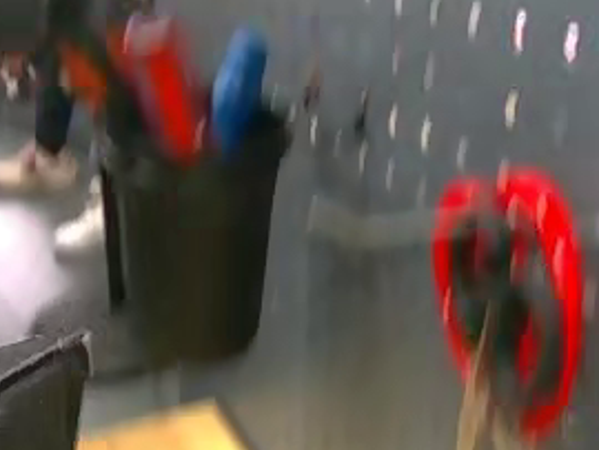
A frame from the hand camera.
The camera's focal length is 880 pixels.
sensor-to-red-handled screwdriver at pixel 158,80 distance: 12.9 inches
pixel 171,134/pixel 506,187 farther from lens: pixel 171,134
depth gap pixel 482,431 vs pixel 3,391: 10.2 inches
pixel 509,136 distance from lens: 11.7 inches
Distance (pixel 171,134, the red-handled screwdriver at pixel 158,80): 1.1 inches
